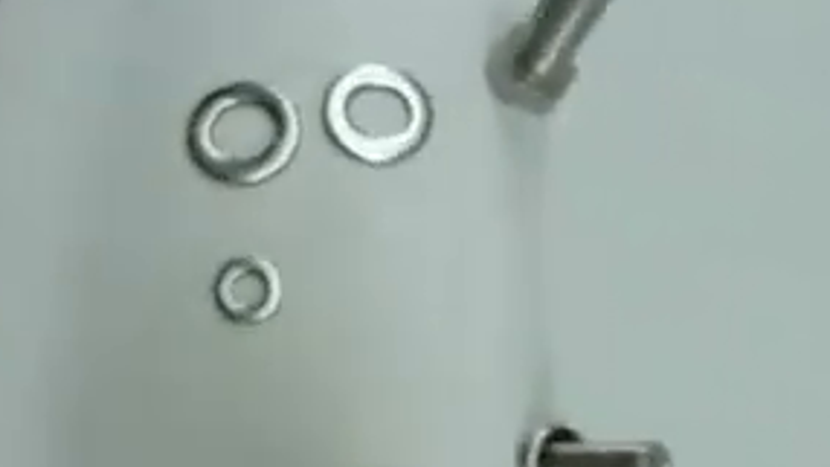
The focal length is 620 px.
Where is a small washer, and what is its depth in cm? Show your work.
Pixel: (364, 79)
Endpoints: (326, 114), (430, 114)
Size in the image = 430 - 326 = 104 px
Physical size ~ 3.5 cm
Depth = focal length * physical size / size in the image = 620 * 3.5 / 104 = 20.9 cm
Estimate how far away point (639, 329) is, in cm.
18.5
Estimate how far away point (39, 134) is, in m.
0.188
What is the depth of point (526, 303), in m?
0.185
